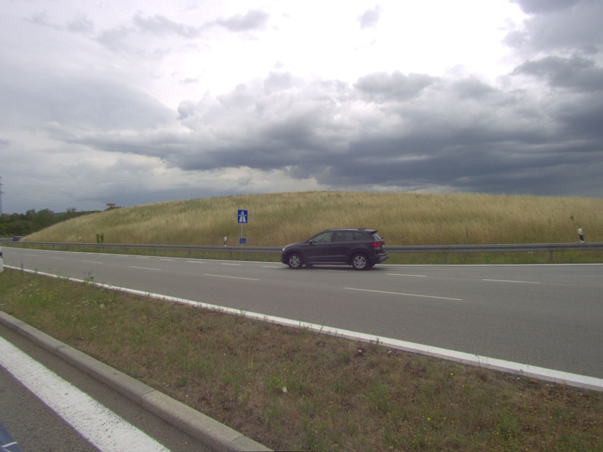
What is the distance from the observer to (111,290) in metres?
8.51

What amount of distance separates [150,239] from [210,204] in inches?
754

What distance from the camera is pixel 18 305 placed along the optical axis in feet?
23.5

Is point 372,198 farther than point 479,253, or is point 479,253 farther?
point 372,198

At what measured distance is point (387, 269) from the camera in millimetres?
13800

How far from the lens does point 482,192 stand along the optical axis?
43164 millimetres

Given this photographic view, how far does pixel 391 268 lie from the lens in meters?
14.6

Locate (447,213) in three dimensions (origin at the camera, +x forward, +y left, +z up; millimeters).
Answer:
(28592, -10712, 934)

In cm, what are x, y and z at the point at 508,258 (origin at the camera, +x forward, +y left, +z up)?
(1675, -882, -134)

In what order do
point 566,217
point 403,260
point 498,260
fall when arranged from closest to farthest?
1. point 403,260
2. point 498,260
3. point 566,217

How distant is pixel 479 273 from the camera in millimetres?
12616

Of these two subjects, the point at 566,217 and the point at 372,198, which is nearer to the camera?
the point at 566,217

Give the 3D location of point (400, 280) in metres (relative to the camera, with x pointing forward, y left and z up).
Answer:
(11.26, -2.89, -1.55)

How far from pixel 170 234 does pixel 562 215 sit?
30634 millimetres

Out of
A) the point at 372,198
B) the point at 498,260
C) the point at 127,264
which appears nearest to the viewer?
the point at 498,260

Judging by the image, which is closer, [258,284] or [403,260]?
[258,284]

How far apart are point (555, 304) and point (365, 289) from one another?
3759 millimetres

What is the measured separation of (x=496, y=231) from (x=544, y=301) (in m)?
15.8

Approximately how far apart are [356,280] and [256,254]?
14.3 meters

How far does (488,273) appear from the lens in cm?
1240

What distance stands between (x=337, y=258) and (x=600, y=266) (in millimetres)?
9014

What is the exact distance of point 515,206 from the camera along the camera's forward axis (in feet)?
88.0

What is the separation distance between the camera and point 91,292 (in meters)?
8.64
